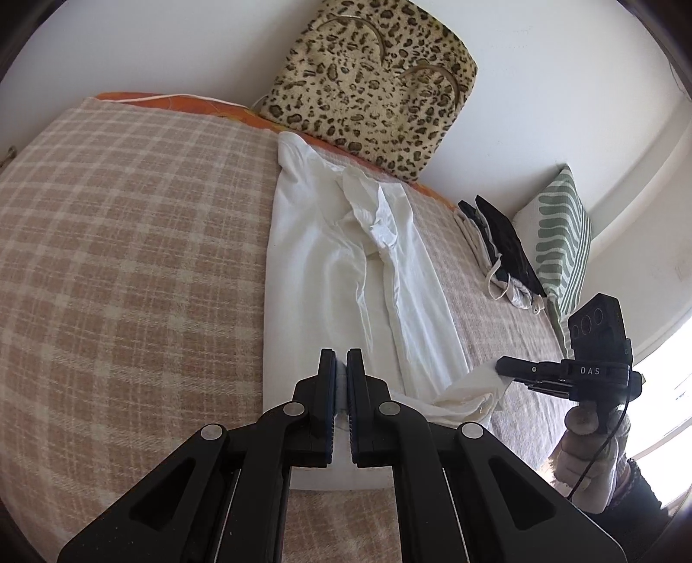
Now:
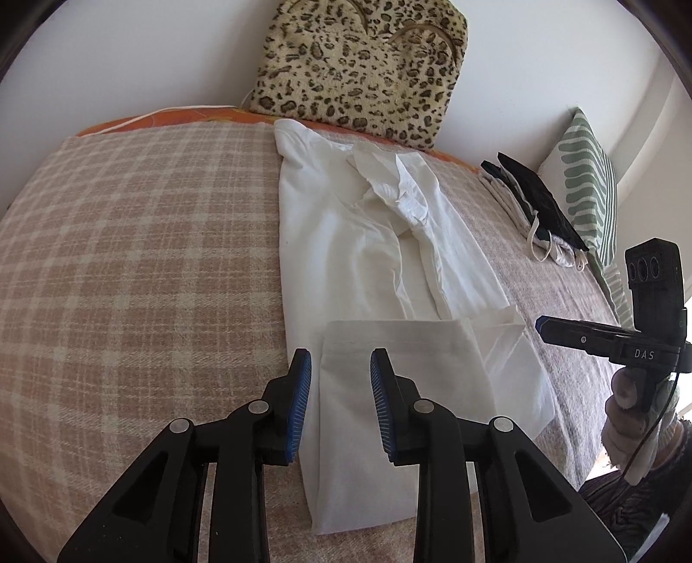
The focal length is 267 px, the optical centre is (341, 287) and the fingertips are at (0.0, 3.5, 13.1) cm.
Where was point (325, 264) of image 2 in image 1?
[303, 269]
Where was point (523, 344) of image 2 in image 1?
[463, 367]
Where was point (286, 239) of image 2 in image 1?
[274, 242]
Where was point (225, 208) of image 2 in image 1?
[226, 204]
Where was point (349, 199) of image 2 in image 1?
[331, 217]
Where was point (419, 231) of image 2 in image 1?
[385, 254]
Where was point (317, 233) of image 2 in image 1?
[300, 241]
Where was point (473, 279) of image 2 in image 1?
[426, 303]
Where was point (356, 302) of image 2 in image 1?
[324, 303]
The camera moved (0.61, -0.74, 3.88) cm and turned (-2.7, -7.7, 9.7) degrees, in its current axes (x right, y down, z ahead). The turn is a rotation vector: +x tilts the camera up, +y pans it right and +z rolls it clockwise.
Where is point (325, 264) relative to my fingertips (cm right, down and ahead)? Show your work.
In image 1: (303, 269)
Lens distortion: small
Without the rotation = (303, 269) rotated by (2.7, 7.7, -9.7) degrees = (335, 260)
Shift in x = 335 - 325 = 10 px
Pixels from centre = 335 - 341 = -6 px
Depth = (focal length · move right - pixels from centre · move ahead) / shift = (267 · 0.61 - (-6) · 3.88) / 10 = (162.87 - (-23.28)) / 10 = 186.15 / 10 = 18.6 cm
Right of the camera = (x - centre x) · depth / focal length = (325 - 341) · 18.6 / 267 = -1.1 cm
Down from the camera = (y - centre y) · depth / focal length = (264 - 287) · 18.6 / 267 = -1.6 cm
Offset = (right, down, depth) - fingertips = (-1.1, -1.6, 18.6) - (0.0, 3.5, 13.1) = (-1.1, -5.1, 5.5) cm
Is that point where the fingertips would close? no
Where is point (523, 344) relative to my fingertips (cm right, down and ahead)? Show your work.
In image 1: (463, 367)
Lens distortion: too large to triangulate
Depth by eye ≈ 20.2 cm
Right of the camera ≈ 16.9 cm
Down from the camera ≈ 5.3 cm
Offset = (right, down, depth) - fingertips = (16.9, 5.3, 20.2) - (0.0, 3.5, 13.1) = (16.9, 1.8, 7.1) cm
Is that point where the fingertips would close? no
